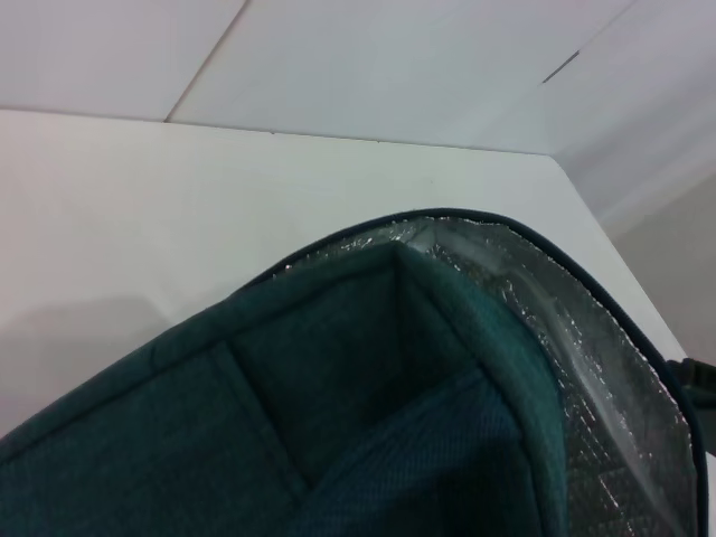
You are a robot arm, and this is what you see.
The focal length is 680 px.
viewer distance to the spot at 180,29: 39.3 centimeters
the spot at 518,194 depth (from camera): 78.8 centimeters
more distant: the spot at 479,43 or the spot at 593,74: The spot at 593,74
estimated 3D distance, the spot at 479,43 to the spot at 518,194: 27.0 centimeters
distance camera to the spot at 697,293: 153.4 centimeters
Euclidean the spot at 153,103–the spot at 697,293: 142.2 centimeters
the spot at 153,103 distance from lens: 44.4 centimeters
